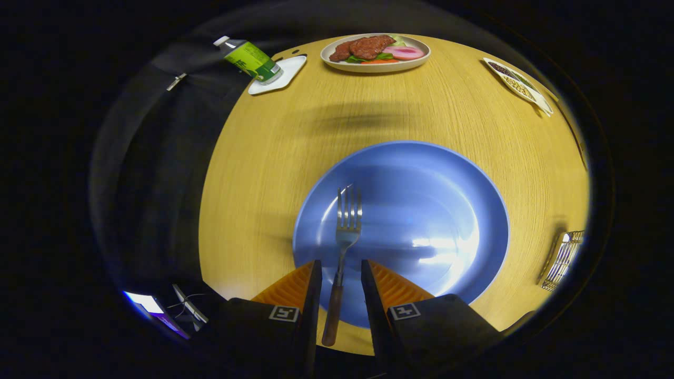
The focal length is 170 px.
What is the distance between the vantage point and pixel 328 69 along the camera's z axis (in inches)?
9.56

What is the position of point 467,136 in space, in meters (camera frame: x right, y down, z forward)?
(0.148, -0.081, 0.152)

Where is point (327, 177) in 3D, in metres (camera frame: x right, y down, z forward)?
(-0.013, -0.021, 0.165)

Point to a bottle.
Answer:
(248, 59)

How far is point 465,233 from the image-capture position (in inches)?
5.31

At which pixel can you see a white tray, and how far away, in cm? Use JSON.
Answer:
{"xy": [284, 80], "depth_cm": 26.6}

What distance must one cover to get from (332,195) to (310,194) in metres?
0.02

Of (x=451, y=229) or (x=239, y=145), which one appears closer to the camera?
(x=451, y=229)

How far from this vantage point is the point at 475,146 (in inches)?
5.79

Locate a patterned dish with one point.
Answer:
(517, 85)

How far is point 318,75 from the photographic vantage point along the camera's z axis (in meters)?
0.25

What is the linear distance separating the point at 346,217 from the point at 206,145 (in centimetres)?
73.0

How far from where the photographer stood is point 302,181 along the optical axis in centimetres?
21.5

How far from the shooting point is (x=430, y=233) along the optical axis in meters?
0.15

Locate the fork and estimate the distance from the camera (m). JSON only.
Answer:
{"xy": [345, 242], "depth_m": 0.170}

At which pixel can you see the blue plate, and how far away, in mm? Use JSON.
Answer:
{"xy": [421, 210], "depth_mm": 156}

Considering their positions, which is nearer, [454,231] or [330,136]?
[454,231]

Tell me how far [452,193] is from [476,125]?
116 mm

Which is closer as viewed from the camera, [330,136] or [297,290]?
[297,290]

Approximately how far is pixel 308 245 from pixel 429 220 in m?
0.13

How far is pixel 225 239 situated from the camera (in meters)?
0.26

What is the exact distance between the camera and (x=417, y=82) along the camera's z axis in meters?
0.18
